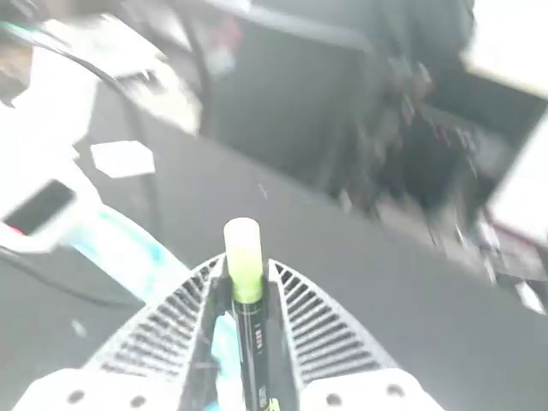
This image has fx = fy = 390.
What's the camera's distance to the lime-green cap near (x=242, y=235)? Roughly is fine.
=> 5 in
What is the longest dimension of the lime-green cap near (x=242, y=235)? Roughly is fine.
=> 1 in
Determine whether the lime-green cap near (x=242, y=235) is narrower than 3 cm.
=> Yes
